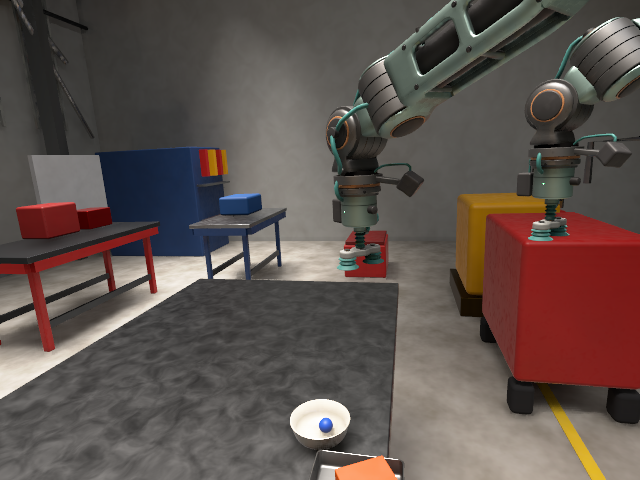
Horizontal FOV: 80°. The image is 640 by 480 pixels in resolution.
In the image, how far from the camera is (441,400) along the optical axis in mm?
2250

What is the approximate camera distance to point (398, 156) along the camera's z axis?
20.269 ft

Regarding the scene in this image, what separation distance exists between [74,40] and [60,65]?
2.084 feet

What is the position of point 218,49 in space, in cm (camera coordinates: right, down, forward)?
(-171.3, -321.4, 643.3)

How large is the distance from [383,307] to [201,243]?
5.000m

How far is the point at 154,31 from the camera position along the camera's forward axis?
260.02 inches

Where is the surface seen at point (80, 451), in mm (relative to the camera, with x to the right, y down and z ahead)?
(-497, 439, 792)

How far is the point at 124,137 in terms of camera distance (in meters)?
7.166

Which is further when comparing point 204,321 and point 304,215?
point 304,215

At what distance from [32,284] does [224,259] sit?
2.938m

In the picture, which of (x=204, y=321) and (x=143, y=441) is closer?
(x=143, y=441)

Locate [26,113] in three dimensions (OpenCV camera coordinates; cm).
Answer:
(-454.7, -196.0, 590.6)

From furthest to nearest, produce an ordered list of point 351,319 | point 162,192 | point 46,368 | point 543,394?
point 162,192
point 46,368
point 543,394
point 351,319

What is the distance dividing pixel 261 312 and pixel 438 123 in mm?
5356

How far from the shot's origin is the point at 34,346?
3215 millimetres

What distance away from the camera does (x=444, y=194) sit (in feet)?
20.180

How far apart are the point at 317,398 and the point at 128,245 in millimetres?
6222

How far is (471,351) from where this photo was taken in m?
2.783

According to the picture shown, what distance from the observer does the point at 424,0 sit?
18.460ft

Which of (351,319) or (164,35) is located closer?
(351,319)

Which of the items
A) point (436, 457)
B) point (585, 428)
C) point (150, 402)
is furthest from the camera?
point (585, 428)

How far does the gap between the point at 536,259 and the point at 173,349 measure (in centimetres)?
170.4

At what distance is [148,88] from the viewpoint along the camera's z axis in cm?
685.3
